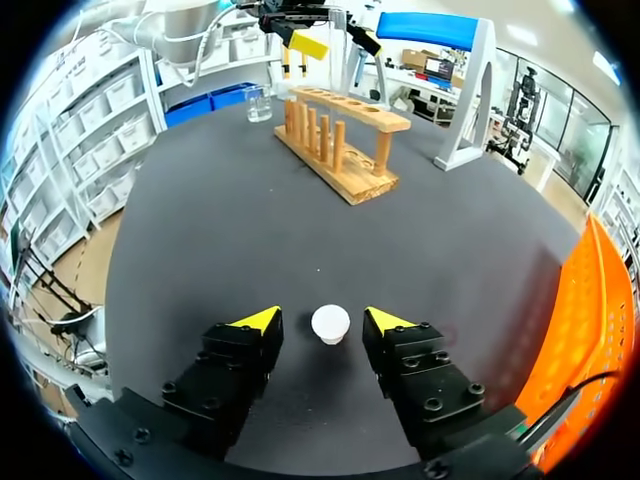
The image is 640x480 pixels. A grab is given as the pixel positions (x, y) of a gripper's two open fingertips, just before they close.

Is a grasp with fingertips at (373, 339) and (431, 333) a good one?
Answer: No

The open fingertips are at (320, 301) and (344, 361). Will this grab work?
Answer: Yes

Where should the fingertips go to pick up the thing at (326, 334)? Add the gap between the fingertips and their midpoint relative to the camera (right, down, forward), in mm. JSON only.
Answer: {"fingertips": [[298, 328], [363, 330]], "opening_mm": 43, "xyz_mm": [4, 63, 127]}

